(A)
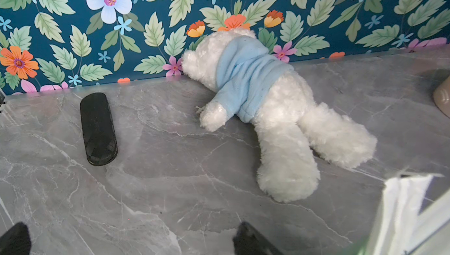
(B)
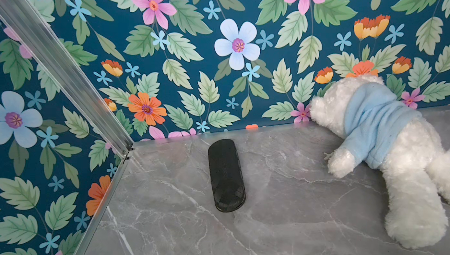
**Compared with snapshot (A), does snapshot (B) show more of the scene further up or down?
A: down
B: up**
B

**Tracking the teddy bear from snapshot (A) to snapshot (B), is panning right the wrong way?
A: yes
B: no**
B

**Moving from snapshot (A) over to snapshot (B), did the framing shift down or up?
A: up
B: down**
A

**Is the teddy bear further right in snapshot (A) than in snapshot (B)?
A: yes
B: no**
B

